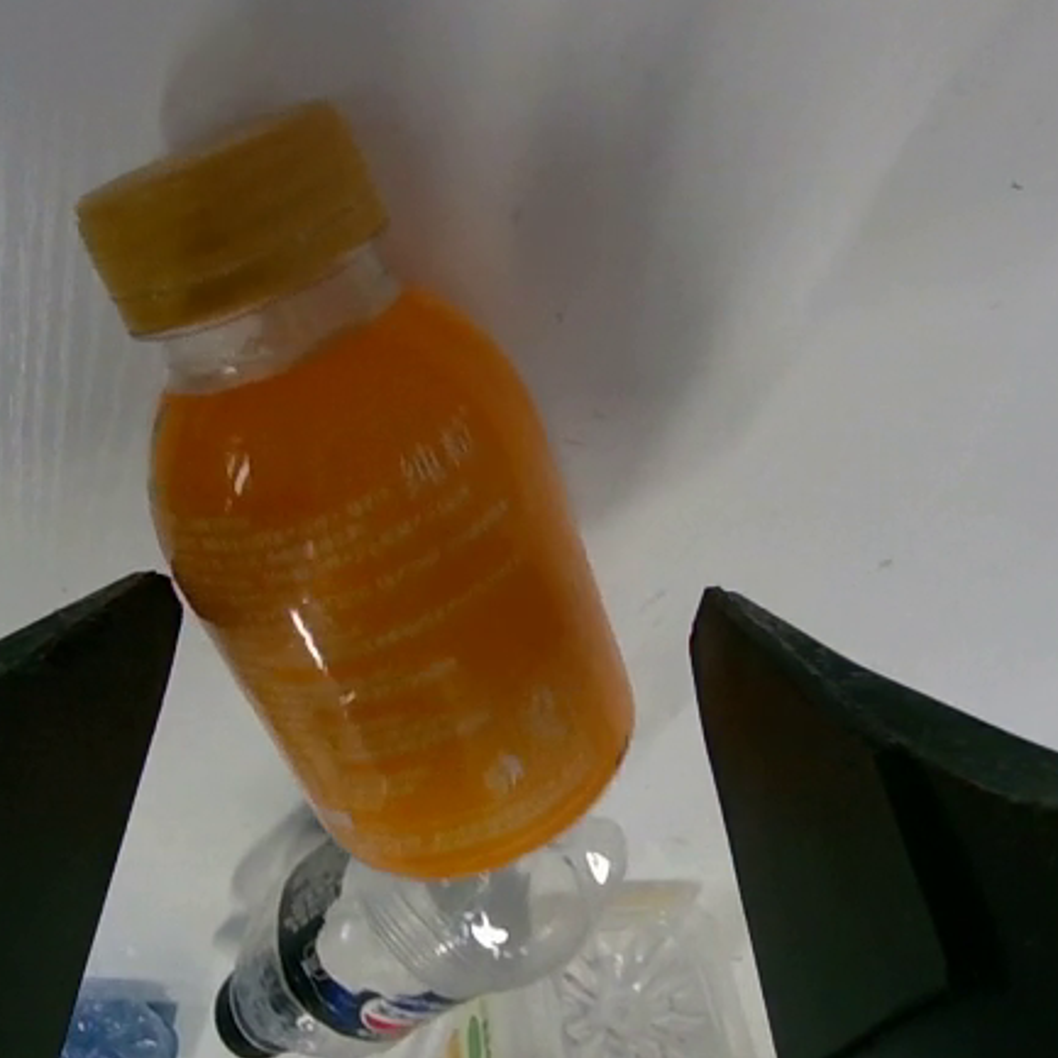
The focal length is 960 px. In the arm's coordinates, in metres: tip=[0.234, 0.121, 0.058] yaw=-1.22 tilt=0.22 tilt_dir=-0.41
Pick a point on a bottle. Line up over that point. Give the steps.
Bottle: at (362, 519)
Going straight down, the gripper lands at: (430, 597)
Gap right in the image ≈ -0.009 m
Gap up in the image ≈ 0.025 m
Image right, in the arm's axes = (cos(yaw), sin(yaw)) = (cos(-1.22), sin(-1.22)) = (0.344, -0.939)
Image up, in the arm's axes = (-sin(yaw), cos(yaw)) = (0.939, 0.344)
Move = gap right × image right + gap up × image up = -0.009 × (0.344, -0.939) + 0.025 × (0.939, 0.344) = (0.020, 0.017) m
New position = tip + move = (0.234, 0.121) + (0.020, 0.017) = (0.254, 0.138) m
Length of the move = √(0.020² + 0.017²) = 0.026 m
Lined up already (within 0.02 m)? 0.026 ≥ 0.02, so no
